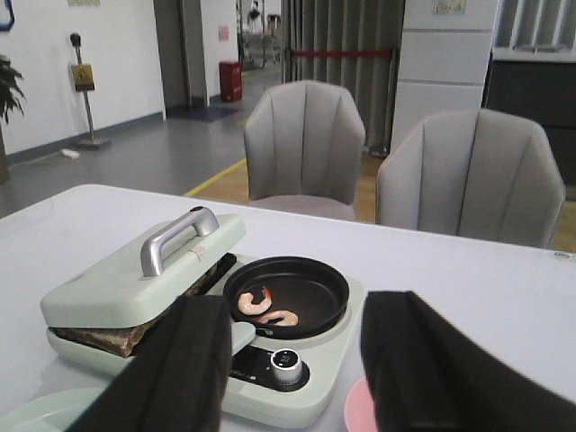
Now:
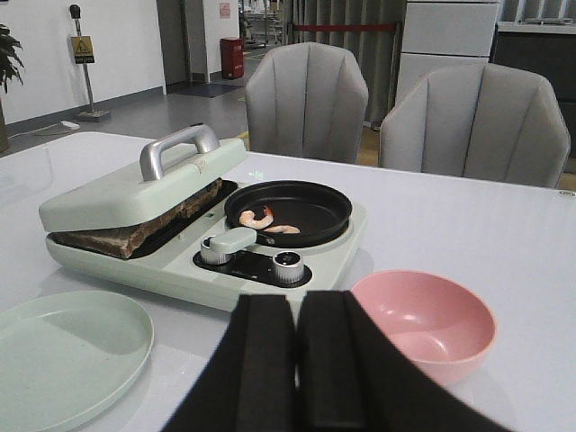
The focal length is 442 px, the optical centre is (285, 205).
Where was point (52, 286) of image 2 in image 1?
[53, 377]
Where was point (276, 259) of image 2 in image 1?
[274, 360]
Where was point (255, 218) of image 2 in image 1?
[253, 301]
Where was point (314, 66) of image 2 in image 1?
[311, 105]
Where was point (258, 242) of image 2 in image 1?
[257, 334]
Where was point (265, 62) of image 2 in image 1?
[264, 101]
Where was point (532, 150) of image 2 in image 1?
[527, 198]
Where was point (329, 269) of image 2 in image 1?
[328, 364]
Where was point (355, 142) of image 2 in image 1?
[353, 180]
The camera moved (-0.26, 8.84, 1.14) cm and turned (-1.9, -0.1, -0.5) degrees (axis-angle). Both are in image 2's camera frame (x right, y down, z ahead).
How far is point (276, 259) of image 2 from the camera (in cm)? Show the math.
Same point in image 1: (274, 360)
Lens distortion: small
With the camera's turn undone = (274, 360) rotated by (1.9, 0.1, 0.5) degrees = (274, 344)
Shift in y = 344 − 259 = 85 px
Pixels from centre = 344 − 205 = 139 px
Depth = (focal length × move down − pixels from centre × move ahead) ÷ shift = (442 × 8.84 − 139 × 1.14) ÷ 85 = (3907.28 − 158.46) ÷ 85 = 3748.82 ÷ 85 = 44.1 cm
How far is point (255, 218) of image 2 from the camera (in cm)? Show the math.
Same point in image 1: (253, 301)
Lens distortion: small
With the camera's turn undone = (253, 301) rotated by (1.9, 0.1, 0.5) degrees = (253, 285)
Shift in y = 285 − 218 = 67 px
Pixels from centre = 285 − 205 = 80 px
Depth = (focal length × move down − pixels from centre × move ahead) ÷ shift = (442 × 8.84 − 80 × 1.14) ÷ 67 = (3907.28 − 91.2) ÷ 67 = 3816.08 ÷ 67 = 57.0 cm
